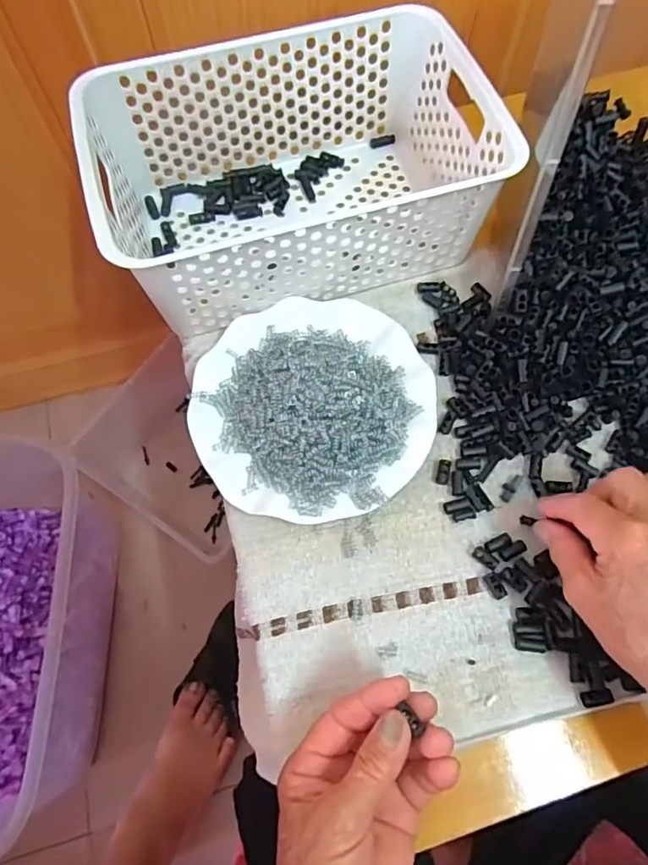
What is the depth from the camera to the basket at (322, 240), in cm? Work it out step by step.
Edges: (87, 218), (505, 107)
Real size across the line of sight ≈ 36.4 cm
Apparent size = sqrt((505 - 87)^2 + (218 - 107)^2) = 432 px
Focal length ≈ 530 px
Distance from the camera = focal length * real size / apparent size = 530 * 36.4 / 432 = 44.7 cm
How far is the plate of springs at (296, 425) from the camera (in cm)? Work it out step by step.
Edges: (186, 411), (436, 411)
Real size across the line of sight ≈ 18.7 cm
Apparent size = 436 - 186 = 250 px
Distance from the camera = focal length * real size / apparent size = 530 * 18.7 / 250 = 39.6 cm
